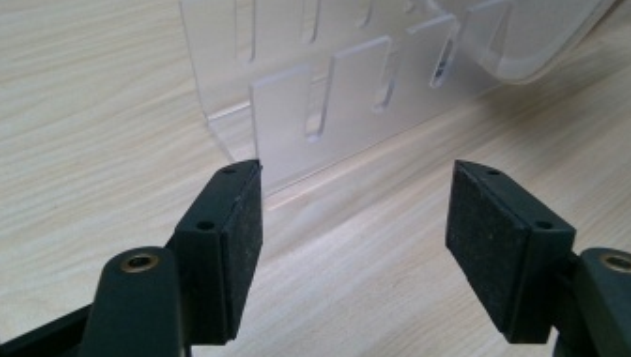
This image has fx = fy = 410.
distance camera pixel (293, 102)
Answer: 166 mm
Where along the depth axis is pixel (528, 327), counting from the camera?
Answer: 81 mm
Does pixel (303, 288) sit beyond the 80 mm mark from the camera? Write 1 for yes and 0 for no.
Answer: 1
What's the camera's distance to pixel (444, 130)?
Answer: 236 mm
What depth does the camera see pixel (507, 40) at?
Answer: 207 mm
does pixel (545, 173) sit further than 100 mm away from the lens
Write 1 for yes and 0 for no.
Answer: 1
